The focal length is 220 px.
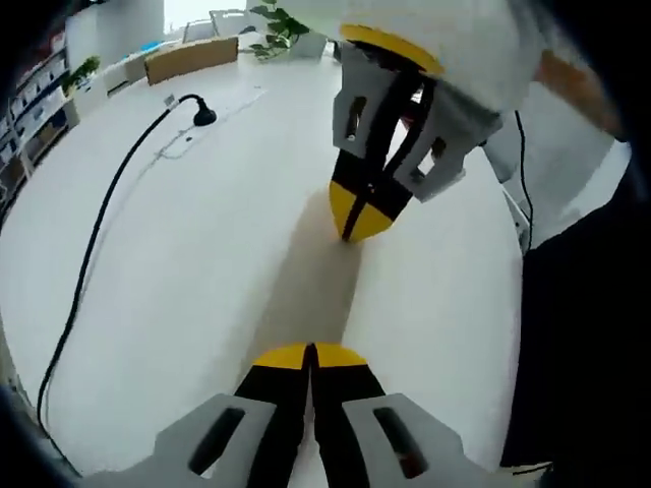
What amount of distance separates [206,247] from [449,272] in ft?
0.783

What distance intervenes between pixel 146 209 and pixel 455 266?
339mm

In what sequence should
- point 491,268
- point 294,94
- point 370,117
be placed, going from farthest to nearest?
point 294,94, point 491,268, point 370,117

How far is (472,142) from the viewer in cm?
7.0

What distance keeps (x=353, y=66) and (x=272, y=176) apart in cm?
15.2

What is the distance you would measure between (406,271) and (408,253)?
22 mm

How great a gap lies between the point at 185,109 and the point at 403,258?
420mm

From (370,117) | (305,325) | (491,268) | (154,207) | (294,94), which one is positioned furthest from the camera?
(294,94)

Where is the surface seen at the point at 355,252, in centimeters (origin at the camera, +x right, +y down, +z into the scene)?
(3.2, 0.6, 18.9)

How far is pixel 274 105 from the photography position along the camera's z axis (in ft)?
1.004

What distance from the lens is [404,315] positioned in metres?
0.167

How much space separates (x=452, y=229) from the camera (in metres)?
0.235

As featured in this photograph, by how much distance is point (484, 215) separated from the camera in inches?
10.77

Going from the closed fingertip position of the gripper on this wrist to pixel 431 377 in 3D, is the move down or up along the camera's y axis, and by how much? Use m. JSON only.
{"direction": "down", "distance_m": 0.064}

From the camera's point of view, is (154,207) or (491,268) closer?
(154,207)

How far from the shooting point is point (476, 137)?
0.217 feet

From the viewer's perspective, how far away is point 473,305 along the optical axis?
18.5 cm

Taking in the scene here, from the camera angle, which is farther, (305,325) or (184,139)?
(184,139)

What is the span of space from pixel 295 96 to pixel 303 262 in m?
0.346

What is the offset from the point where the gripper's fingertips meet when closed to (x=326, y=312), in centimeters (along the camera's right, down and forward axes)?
(0.8, 0.1, 3.3)

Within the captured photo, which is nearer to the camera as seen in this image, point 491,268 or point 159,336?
point 159,336

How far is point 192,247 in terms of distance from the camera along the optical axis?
0.162 meters

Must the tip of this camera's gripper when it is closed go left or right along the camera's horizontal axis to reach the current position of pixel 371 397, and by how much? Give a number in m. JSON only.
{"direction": "right", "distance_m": 0.020}

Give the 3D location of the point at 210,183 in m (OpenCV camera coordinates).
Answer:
(-0.114, -0.065, 0.199)

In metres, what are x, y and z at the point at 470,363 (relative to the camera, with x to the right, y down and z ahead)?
(0.152, 0.118, 0.150)

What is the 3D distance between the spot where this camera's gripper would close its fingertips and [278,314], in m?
0.037

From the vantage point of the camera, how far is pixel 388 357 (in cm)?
14.6
